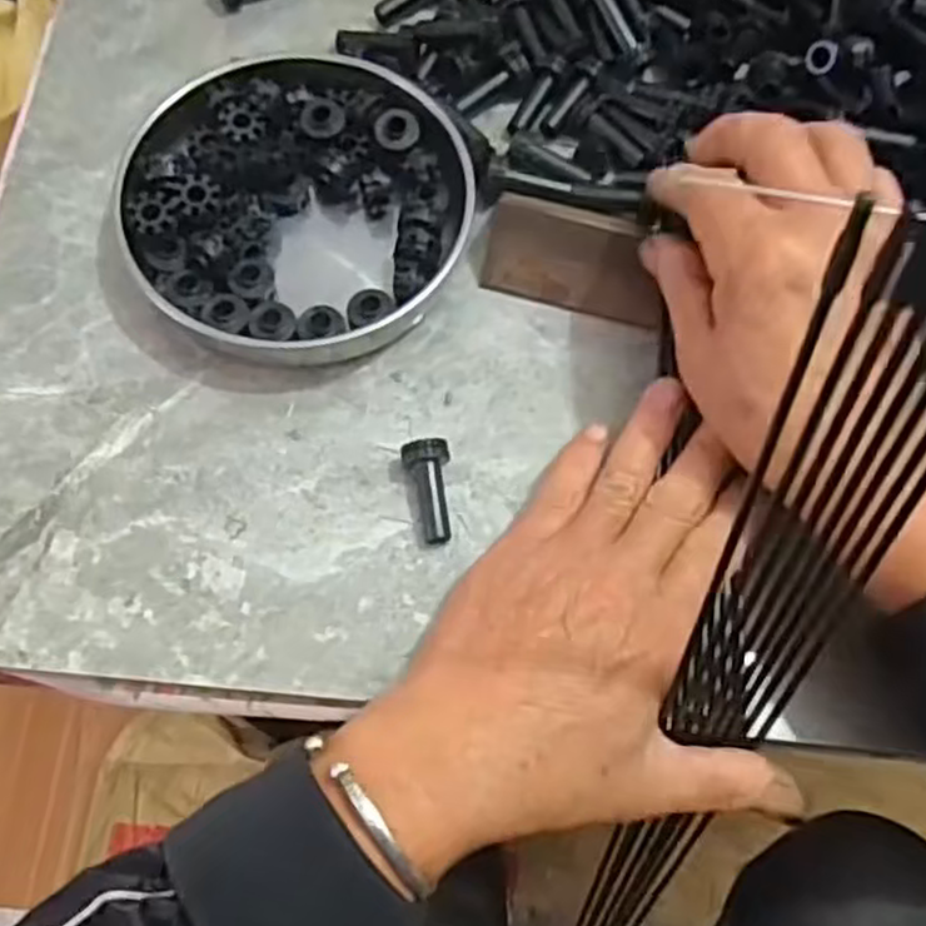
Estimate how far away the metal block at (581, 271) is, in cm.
38.1
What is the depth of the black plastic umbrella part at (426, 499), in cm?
35.9
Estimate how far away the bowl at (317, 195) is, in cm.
38.5
